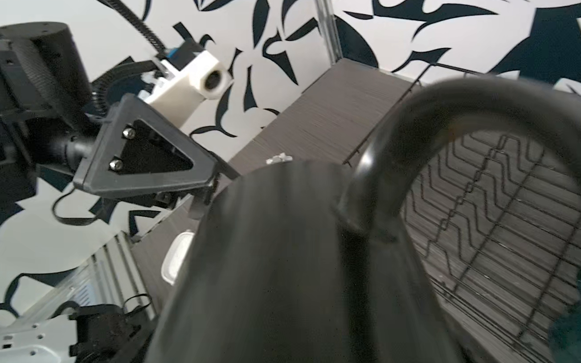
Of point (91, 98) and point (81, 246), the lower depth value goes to point (91, 98).
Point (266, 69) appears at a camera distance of 78.6 cm.
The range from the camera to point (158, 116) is 21.2 cm.
